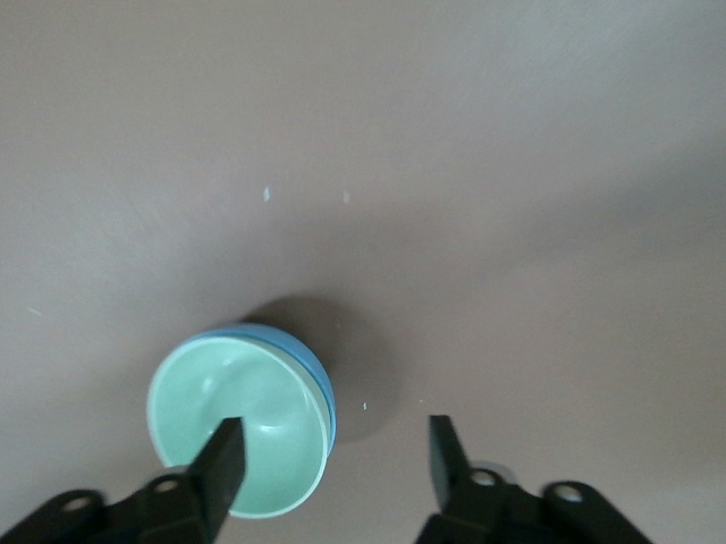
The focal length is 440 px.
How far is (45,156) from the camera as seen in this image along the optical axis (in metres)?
0.33

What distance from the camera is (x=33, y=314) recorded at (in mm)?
369

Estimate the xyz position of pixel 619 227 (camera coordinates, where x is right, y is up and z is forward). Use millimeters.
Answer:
(168, 31, 287)

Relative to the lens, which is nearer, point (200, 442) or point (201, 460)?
point (201, 460)

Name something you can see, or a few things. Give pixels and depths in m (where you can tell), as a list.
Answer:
- green bowl (250,421)
- blue bowl (310,358): 0.302 m

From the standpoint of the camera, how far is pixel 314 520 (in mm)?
391

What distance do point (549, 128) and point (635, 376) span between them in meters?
0.19

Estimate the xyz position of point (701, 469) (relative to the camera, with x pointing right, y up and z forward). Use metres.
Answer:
(0.253, -0.148, 0.328)

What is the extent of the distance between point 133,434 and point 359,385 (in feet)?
0.71

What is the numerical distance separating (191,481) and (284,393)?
8.59 inches

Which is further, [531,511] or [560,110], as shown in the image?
[560,110]

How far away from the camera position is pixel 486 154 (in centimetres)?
28.6

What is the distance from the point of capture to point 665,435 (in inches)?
12.76

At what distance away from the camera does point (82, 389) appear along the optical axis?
1.262 ft

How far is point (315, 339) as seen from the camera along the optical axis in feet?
1.12

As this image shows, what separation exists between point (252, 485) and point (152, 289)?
16.9 cm

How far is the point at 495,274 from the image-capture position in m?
0.31

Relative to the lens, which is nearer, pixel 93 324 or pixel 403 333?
pixel 403 333
